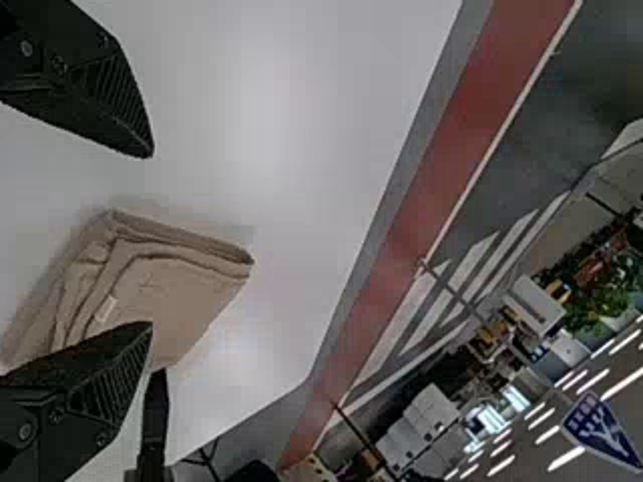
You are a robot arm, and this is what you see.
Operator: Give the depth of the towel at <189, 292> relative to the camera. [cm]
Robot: It's roughly 47.6 centimeters from the lens.
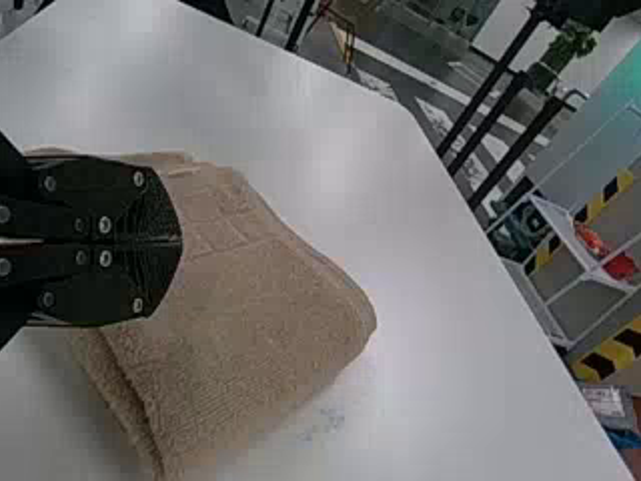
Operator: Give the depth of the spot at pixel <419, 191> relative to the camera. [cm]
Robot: It's roughly 61.4 centimeters from the lens.
